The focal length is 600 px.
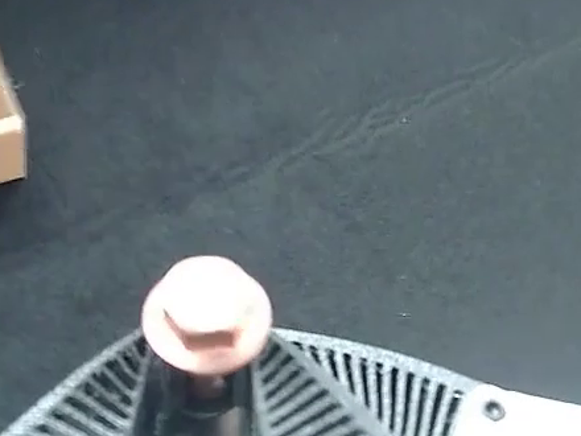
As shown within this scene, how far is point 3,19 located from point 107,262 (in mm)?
114

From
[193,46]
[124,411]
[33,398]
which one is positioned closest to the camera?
[124,411]

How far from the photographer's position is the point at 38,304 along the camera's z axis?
0.735ft

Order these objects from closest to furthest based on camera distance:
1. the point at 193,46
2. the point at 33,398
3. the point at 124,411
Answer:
the point at 124,411 < the point at 33,398 < the point at 193,46

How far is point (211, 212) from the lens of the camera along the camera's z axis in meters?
0.27

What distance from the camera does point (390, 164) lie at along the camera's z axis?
0.31 m

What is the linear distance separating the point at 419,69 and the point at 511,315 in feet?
0.46

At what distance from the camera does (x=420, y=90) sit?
1.107 feet

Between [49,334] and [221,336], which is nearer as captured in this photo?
[221,336]

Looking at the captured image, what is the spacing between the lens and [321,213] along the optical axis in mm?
288

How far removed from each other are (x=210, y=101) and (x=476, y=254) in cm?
15.5

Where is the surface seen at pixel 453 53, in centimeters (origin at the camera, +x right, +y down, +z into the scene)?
(9.2, -9.3, 35.5)

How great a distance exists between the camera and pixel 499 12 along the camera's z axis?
1.248ft

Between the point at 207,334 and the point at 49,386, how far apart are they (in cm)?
14.9

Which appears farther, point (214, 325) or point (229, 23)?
point (229, 23)

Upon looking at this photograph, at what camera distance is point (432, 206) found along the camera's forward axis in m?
0.32

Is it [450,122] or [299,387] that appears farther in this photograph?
[450,122]

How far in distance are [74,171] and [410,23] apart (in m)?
0.21

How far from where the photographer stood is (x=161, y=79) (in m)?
0.28

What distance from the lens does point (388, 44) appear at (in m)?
0.34

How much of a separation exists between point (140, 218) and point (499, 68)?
234 millimetres

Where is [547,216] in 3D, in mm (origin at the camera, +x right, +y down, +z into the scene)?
(140, -1, 343)

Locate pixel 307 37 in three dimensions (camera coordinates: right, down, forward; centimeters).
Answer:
(0.8, -9.3, 31.8)
